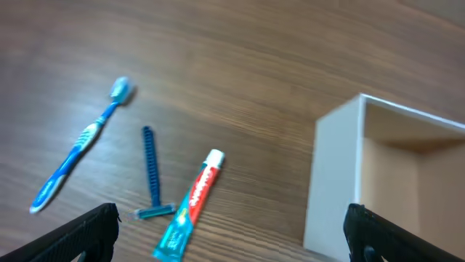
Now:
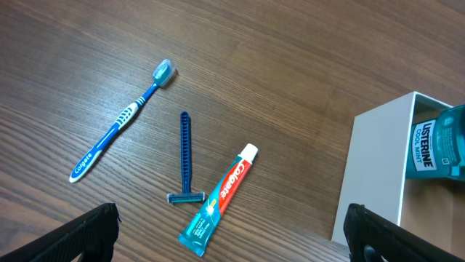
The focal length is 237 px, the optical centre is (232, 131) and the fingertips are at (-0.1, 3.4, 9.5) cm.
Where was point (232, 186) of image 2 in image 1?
[201, 193]
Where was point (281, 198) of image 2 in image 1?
[253, 198]
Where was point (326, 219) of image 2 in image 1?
[300, 213]
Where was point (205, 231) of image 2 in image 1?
[179, 241]
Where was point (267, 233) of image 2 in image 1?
[242, 236]
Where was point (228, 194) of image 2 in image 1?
[198, 202]
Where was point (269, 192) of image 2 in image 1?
[240, 194]
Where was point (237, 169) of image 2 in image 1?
[205, 175]
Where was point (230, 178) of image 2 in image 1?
[199, 186]
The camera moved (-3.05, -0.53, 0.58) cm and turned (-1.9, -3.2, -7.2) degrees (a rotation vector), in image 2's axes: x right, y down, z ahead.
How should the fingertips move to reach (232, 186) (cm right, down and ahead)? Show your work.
In image 1: (201, 193)
Lens distortion: small
Corrected for the turn = (201, 193) rotated by (1.9, 3.2, 7.2) degrees = (208, 181)
Disparity in x = 208 − 232 = -24 px
Pixels from centre = 208 − 232 = -24 px
Depth = (focal length × move right − pixels from centre × move ahead) ÷ disparity = (237 × (-3.05) − (-24) × 0.58) ÷ (-24) = (-722.85 − (-13.92)) ÷ (-24) = -708.93 ÷ (-24) = 29.5 cm
Right of the camera = (x − centre x) × depth ÷ focal length = (232 − 232) × 29.5 ÷ 237 = 0.0 cm
Down from the camera = (y − centre y) × depth ÷ focal length = (186 − 131) × 29.5 ÷ 237 = 6.8 cm
Offset = (right, down, depth) − fingertips = (0.0, 6.8, 29.5) − (-0.1, 3.4, 9.5) = (0.1, 3.4, 20.0) cm
Would the fingertips close on that exact spot? no
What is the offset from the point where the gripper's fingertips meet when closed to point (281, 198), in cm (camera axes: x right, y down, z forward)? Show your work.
In image 1: (253, 198)
Lens distortion: small
Corrected for the turn = (253, 198) rotated by (1.9, 3.2, 7.2) degrees = (258, 193)
Disparity in x = 258 − 281 = -23 px
Pixels from centre = 258 − 232 = 26 px
Depth = (focal length × move right − pixels from centre × move ahead) ÷ disparity = (237 × (-3.05) − 26 × 0.58) ÷ (-23) = (-722.85 − 15.08) ÷ (-23) = -737.93 ÷ (-23) = 32.1 cm
Right of the camera = (x − centre x) × depth ÷ focal length = (281 − 232) × 32.1 ÷ 237 = 6.6 cm
Down from the camera = (y − centre y) × depth ÷ focal length = (198 − 131) × 32.1 ÷ 237 = 9.1 cm
Offset = (right, down, depth) − fingertips = (6.6, 9.1, 32.1) − (-0.1, 3.4, 9.5) = (6.7, 5.7, 22.6) cm
Would the fingertips close on that exact spot? no
